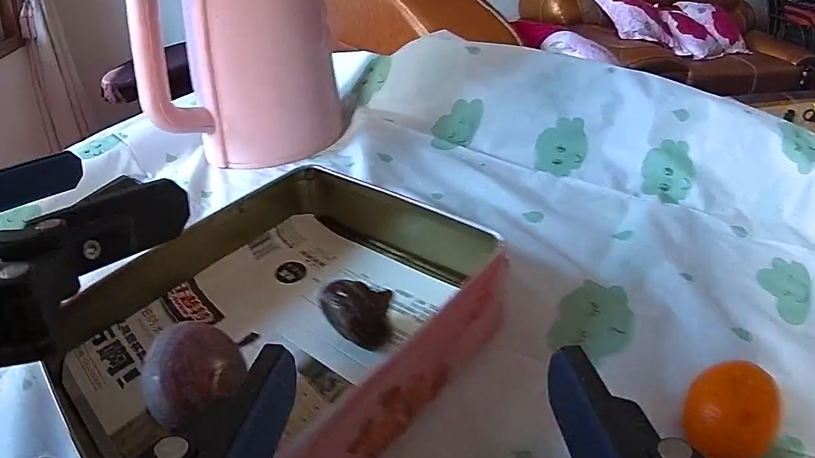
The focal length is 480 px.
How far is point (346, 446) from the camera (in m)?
0.157
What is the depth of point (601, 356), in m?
0.211
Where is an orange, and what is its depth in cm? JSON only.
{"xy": [732, 411], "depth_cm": 14.8}
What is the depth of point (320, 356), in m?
0.225
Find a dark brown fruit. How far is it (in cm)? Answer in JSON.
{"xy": [355, 309], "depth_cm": 22.4}
